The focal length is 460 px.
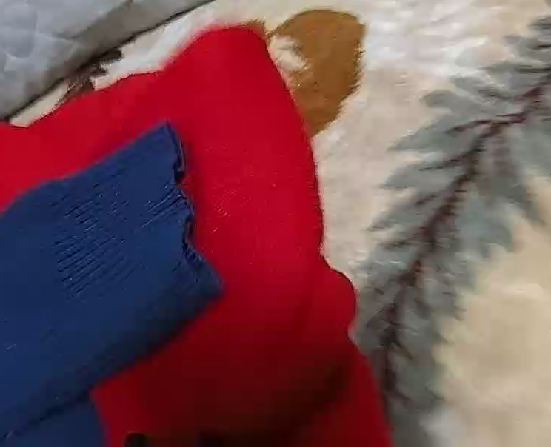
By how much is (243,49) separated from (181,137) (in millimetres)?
46

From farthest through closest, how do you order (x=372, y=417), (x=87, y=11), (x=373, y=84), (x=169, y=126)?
(x=87, y=11), (x=373, y=84), (x=169, y=126), (x=372, y=417)

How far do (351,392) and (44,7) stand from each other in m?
0.285

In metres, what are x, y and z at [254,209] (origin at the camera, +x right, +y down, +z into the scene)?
(-0.006, -0.004, 0.127)

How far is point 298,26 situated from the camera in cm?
22.7

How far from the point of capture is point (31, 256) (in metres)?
0.144

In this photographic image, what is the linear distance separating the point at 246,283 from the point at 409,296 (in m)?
0.049

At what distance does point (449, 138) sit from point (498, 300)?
63 mm

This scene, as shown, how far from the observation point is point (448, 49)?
7.22 inches

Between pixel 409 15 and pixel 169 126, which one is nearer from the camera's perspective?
pixel 169 126

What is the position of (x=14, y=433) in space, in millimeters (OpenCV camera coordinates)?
(-85, 68, 121)

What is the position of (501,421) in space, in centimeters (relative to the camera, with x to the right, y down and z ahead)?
(6.0, 4.5, 9.9)

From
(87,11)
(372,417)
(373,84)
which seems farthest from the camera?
(87,11)

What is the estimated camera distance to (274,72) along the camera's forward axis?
0.168 m

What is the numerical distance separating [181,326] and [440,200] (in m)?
0.092

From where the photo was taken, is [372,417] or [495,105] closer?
[372,417]

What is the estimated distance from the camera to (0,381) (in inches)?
4.81

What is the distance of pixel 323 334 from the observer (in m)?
0.111

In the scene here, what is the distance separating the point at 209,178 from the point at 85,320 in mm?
57

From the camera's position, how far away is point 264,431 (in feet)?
0.347

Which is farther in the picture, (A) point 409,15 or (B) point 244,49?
(A) point 409,15

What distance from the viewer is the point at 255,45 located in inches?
6.83

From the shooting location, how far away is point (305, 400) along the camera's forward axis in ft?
0.354
